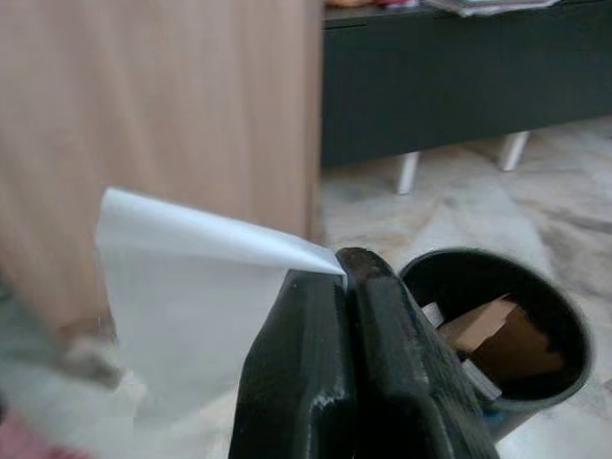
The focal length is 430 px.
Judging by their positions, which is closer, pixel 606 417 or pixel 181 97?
pixel 181 97

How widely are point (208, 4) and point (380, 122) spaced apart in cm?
48.5

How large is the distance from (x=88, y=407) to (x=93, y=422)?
0.097 feet

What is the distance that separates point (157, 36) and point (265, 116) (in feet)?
0.62

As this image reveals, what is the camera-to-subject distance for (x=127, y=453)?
0.75m

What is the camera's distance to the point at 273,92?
640mm

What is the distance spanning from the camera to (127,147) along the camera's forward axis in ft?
2.02

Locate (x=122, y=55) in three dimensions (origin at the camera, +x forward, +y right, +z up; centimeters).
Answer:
(53.6, -23.5, 22.3)

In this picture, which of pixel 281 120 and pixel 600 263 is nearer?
pixel 281 120

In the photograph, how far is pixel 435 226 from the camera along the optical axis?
1133mm

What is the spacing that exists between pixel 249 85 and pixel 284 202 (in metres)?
0.24

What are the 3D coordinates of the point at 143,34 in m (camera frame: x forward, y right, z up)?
(0.530, -0.206, 0.246)

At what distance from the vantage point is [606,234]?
1109 mm

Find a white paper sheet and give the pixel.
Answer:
(190, 298)

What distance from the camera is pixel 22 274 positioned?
731 mm

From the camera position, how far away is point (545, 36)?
92.1cm

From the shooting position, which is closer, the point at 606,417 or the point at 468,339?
the point at 468,339

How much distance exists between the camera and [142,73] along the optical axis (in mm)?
558
